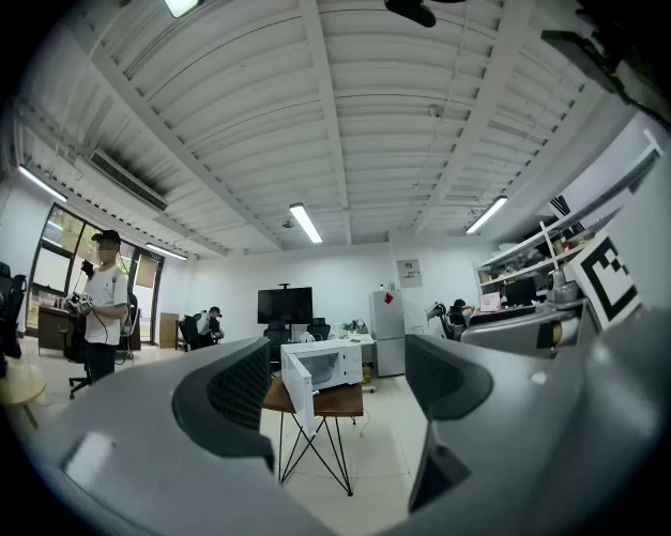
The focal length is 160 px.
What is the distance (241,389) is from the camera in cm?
5.4

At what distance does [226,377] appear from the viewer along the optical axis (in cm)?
4.7

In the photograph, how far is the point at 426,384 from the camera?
6.1 centimetres

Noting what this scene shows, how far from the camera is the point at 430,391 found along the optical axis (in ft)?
0.185
